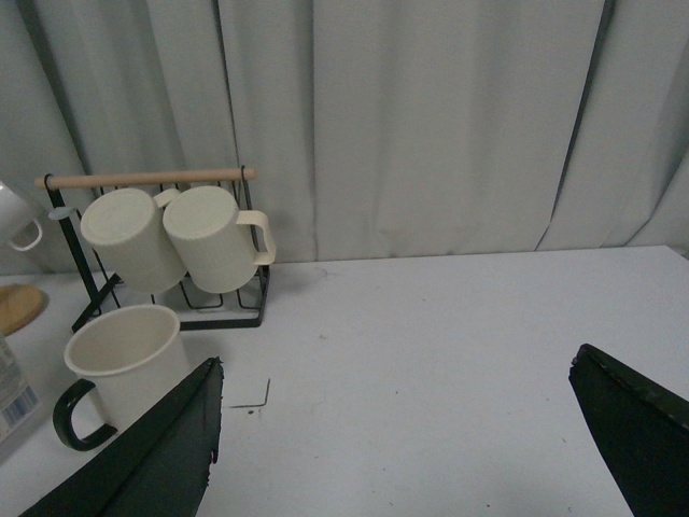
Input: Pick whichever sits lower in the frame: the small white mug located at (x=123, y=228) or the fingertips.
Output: The fingertips are lower in the frame.
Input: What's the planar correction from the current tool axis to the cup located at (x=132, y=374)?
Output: Relative to where the gripper currently aims, the cup located at (x=132, y=374) lies 0.180 m left and 0.180 m down.
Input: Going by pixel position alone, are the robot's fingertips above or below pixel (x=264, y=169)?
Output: In the photo, the robot's fingertips are below pixel (x=264, y=169).
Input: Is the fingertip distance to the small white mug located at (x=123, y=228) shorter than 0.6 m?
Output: yes
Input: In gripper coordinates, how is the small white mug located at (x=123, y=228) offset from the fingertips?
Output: In the end effector's own frame, reaching the small white mug located at (x=123, y=228) takes a move of 0.228 m left, 0.111 m down and 0.304 m forward.
